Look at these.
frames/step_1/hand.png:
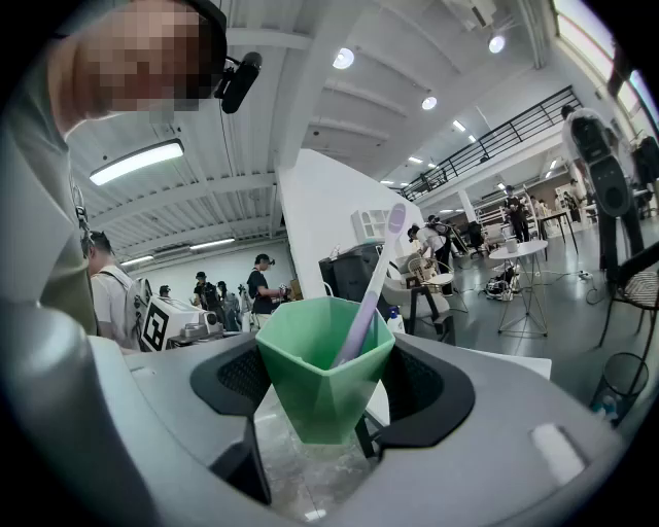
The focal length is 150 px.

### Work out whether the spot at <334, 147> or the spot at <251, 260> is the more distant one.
The spot at <334, 147> lies farther out.

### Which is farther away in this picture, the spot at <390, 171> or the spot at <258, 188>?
The spot at <390, 171> is farther.

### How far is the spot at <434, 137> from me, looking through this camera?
4.37 m, roughly.

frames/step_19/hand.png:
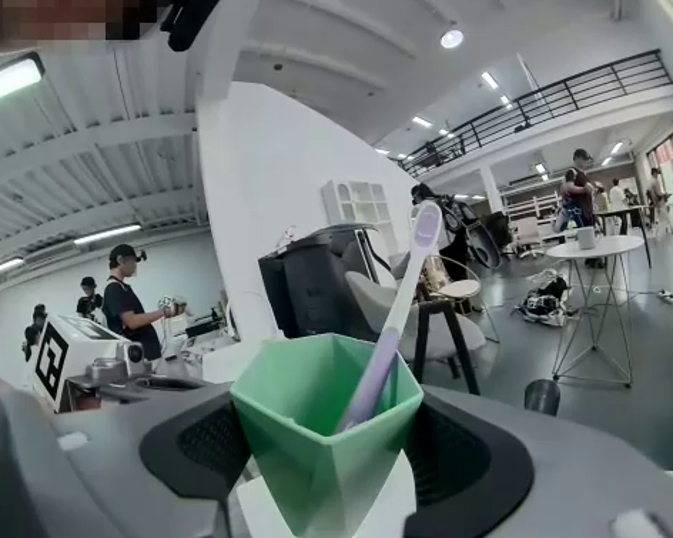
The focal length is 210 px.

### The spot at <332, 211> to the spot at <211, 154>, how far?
Looks like 1.61 m.

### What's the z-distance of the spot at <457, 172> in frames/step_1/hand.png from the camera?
4.15 m or so.

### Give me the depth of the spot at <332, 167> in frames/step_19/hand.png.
Maybe 2.86 m.

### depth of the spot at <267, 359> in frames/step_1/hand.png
Looks like 0.07 m.

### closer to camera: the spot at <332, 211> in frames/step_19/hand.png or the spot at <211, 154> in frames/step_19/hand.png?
The spot at <211, 154> in frames/step_19/hand.png is closer to the camera.

